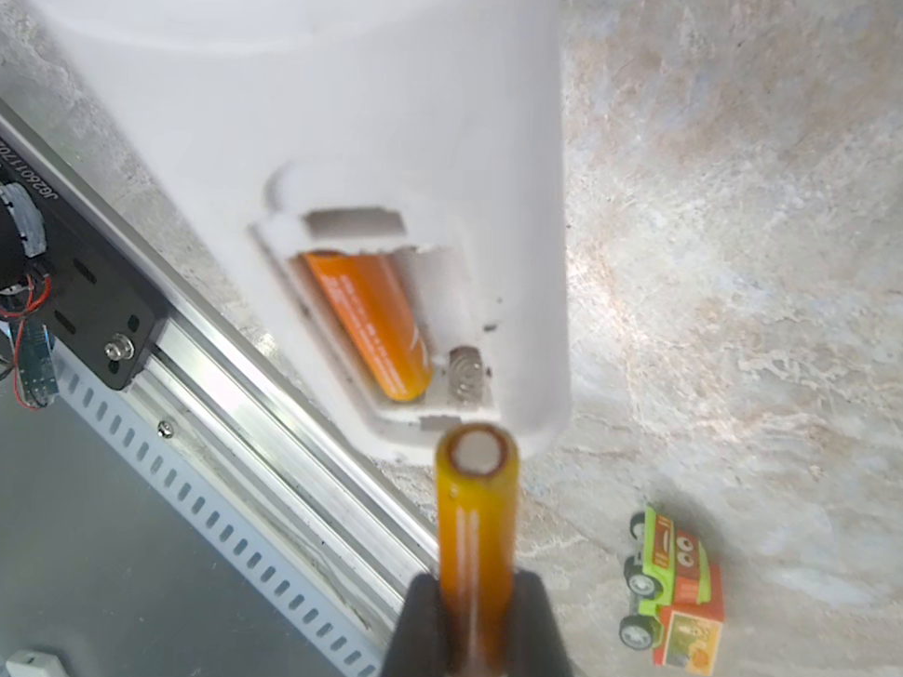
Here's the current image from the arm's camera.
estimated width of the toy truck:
0.038 metres
